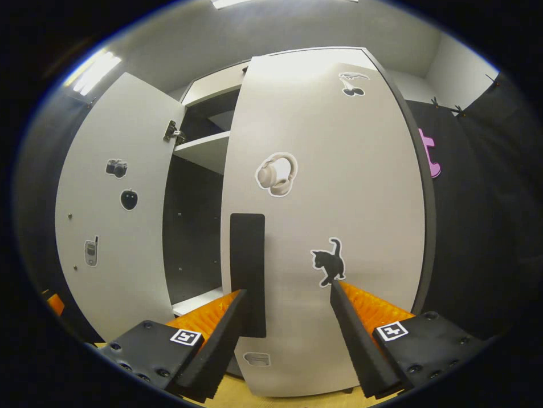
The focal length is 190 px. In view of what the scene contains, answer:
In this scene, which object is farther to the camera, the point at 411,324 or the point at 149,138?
the point at 149,138

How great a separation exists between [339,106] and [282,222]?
197mm

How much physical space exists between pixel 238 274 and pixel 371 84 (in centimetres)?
36.0

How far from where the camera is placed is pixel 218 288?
559 mm

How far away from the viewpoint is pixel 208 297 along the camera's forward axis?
467mm

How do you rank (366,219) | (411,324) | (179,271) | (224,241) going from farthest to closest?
(179,271)
(224,241)
(366,219)
(411,324)

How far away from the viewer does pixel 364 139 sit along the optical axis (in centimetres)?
19.3

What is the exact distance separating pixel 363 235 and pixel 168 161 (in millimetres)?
436

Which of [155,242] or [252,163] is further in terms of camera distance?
[155,242]

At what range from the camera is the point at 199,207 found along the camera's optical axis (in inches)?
20.13

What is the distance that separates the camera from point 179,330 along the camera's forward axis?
6.7 cm

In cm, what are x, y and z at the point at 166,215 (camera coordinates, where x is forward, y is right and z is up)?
(38.6, -25.4, -2.9)

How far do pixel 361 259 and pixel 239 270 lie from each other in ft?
0.439

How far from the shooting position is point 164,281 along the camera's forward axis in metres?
0.353

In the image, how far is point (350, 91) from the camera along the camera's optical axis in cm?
21.0

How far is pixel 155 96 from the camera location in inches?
11.61

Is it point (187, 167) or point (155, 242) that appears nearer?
point (155, 242)

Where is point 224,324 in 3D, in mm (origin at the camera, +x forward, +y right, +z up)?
(86, -31, -83)

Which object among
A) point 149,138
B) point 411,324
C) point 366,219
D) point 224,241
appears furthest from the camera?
point 149,138

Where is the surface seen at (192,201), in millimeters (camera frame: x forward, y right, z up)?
(481, -224, 8)

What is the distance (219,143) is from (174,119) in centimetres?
16.9

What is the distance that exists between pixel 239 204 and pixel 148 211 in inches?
9.90

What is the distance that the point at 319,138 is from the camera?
211 mm
